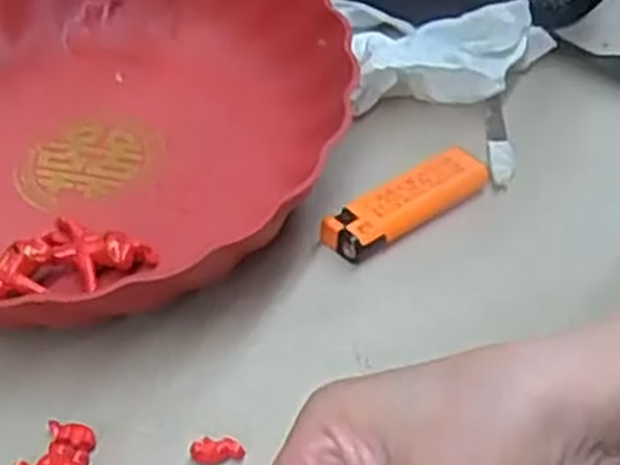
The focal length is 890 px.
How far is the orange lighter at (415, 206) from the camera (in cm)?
38.4
